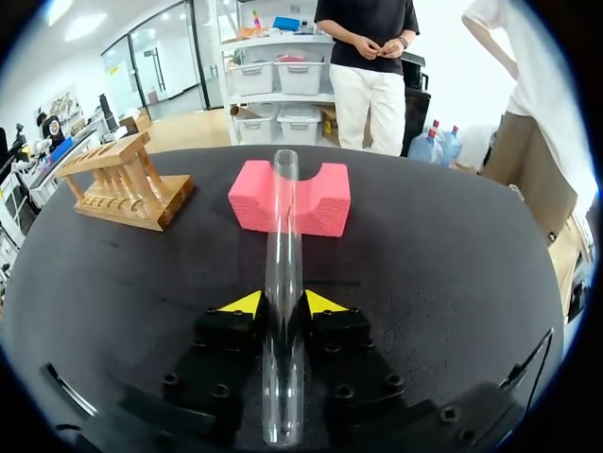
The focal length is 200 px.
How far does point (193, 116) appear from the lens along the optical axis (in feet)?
8.35

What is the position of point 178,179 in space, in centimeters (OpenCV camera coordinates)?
(-13.1, -5.0, 18.0)

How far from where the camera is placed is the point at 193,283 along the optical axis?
0.12 metres

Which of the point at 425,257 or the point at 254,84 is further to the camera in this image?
the point at 254,84

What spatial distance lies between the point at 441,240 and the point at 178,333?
219 millimetres

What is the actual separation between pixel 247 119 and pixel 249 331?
146.2 centimetres

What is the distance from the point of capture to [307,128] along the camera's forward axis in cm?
128.0

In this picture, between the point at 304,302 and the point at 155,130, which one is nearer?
the point at 304,302

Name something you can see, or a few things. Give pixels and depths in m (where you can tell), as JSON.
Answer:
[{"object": "pink foam block", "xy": [325, 200], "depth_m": 0.128}, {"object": "clear glass test tube", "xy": [284, 256]}]

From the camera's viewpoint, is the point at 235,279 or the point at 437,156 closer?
the point at 235,279

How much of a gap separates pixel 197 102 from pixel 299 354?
4.12 metres

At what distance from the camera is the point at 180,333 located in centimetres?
9.9

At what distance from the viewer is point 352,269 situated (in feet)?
0.44

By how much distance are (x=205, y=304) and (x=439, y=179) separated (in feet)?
0.93

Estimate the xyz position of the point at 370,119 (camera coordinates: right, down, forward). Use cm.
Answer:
(38.1, -56.8, 91.8)

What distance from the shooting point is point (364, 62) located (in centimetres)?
65.4

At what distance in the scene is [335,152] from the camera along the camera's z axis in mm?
234

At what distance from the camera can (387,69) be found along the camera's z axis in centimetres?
64.6
